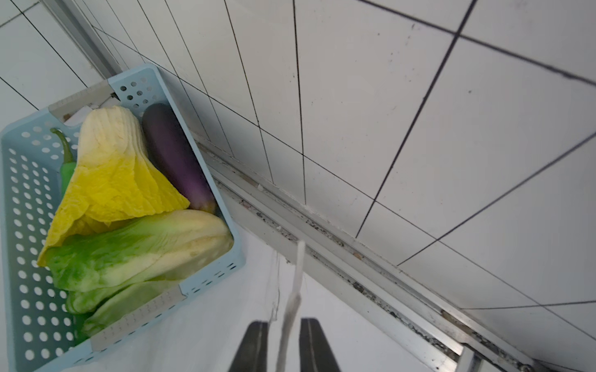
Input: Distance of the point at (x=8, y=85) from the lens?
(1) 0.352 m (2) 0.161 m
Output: (1) 0.352 m
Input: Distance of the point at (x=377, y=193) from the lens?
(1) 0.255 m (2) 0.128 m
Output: (1) 0.255 m
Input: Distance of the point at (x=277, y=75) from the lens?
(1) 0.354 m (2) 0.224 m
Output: (2) 0.224 m
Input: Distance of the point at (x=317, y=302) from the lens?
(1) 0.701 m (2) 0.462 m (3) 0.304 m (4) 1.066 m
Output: (3) 0.304 m
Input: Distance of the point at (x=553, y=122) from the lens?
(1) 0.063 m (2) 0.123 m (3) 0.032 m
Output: (2) 0.123 m
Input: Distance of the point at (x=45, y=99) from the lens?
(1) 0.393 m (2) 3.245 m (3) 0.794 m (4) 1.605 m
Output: (1) 0.393 m
